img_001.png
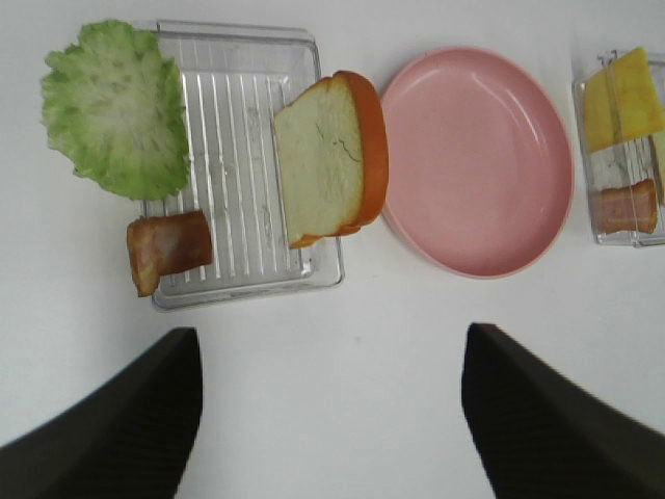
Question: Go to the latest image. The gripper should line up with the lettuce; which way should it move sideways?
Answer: left

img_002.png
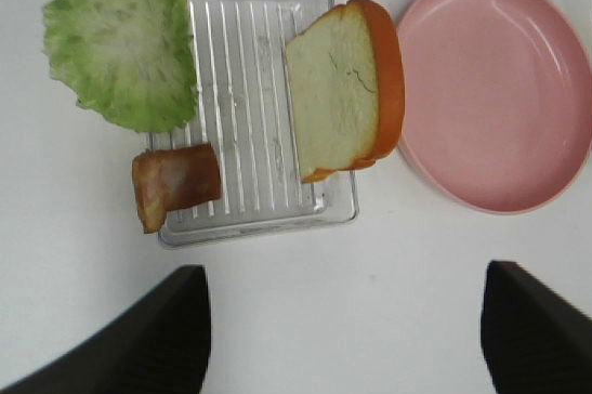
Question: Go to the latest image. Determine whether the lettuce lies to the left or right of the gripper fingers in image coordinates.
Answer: left

